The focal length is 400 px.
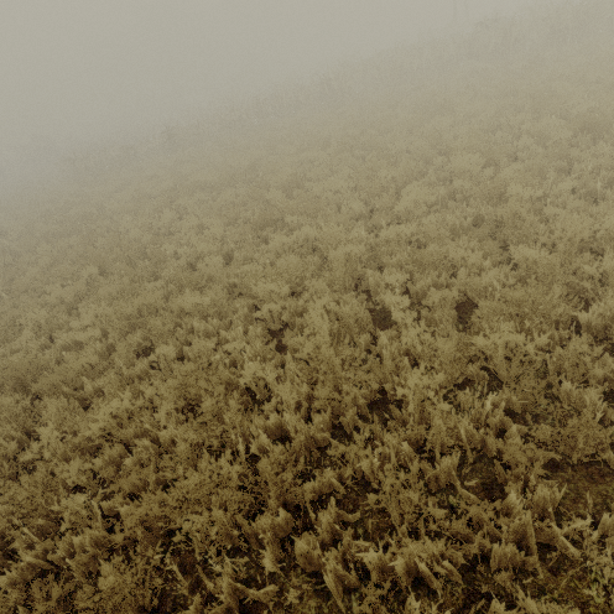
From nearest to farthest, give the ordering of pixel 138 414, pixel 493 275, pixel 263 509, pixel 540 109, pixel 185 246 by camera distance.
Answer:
pixel 263 509 → pixel 138 414 → pixel 493 275 → pixel 185 246 → pixel 540 109

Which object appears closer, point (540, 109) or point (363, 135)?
point (540, 109)

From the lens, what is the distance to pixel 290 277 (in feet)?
21.9

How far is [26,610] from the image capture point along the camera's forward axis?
129 inches

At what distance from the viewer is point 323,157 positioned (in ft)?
41.4

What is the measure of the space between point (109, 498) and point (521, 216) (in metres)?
6.88

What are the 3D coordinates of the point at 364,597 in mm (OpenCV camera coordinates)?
(405, 2104, 2930)

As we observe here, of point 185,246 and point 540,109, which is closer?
point 185,246

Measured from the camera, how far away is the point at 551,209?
654 cm

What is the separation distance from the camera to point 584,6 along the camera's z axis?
19.3 metres

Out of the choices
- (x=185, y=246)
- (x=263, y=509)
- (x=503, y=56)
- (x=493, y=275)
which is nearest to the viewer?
(x=263, y=509)

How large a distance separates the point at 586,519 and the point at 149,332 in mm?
5732

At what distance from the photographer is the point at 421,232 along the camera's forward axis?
6969 millimetres

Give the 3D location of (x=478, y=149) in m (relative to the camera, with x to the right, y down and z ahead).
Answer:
(4.03, -3.76, 9.77)

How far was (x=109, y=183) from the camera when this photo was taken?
19.8 metres

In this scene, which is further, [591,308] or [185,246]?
[185,246]

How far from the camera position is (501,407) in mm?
3892

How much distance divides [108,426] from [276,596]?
8.68 feet

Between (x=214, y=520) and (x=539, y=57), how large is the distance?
21.1 meters

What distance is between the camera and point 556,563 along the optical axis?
9.88 feet

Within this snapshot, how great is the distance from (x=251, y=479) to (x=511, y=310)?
331 centimetres

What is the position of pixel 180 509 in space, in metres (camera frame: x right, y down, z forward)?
(-1.22, 1.93, 3.70)
